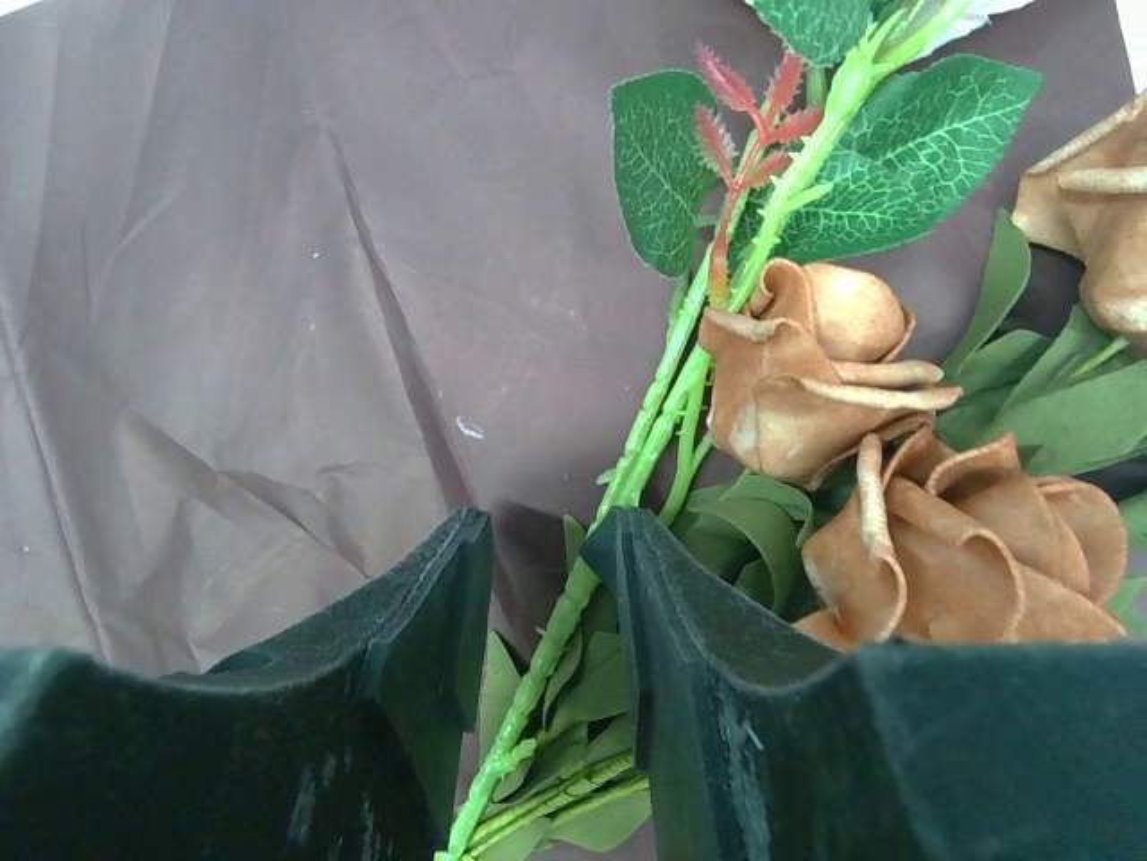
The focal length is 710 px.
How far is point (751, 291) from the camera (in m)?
0.109
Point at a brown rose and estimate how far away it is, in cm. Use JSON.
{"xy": [810, 381], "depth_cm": 10.0}
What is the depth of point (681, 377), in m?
0.128
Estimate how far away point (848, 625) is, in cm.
9.9
